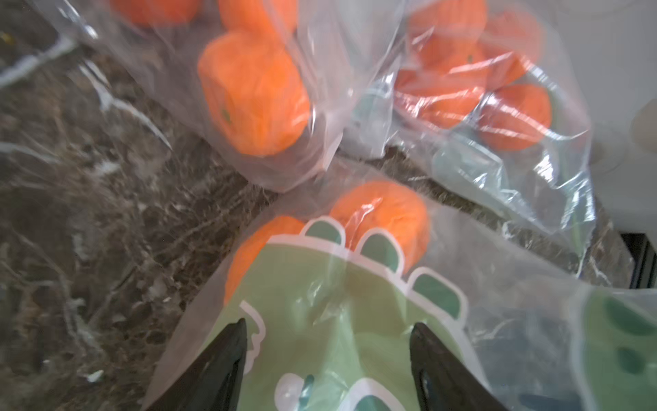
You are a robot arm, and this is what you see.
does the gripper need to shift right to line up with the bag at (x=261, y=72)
No.
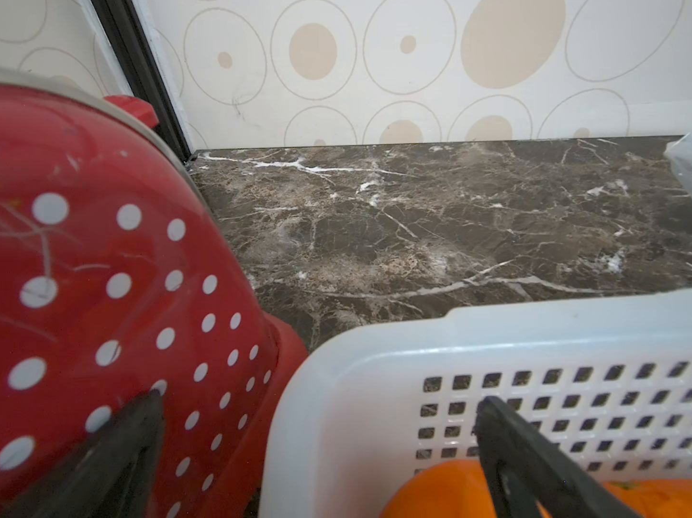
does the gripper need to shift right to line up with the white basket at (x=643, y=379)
Yes.
